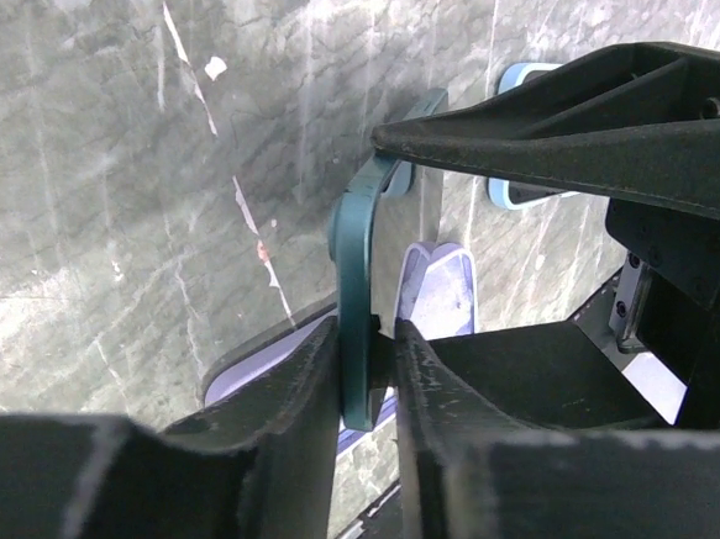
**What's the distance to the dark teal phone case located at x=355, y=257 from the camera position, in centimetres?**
Around 11.5 cm

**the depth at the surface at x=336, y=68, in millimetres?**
Around 206 mm

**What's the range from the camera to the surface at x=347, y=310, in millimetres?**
Around 120 mm

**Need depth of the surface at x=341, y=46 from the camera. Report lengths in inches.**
Around 8.0 in

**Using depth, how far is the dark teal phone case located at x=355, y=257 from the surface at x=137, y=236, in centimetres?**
Around 9.9 cm

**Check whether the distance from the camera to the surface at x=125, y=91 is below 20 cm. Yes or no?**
Yes

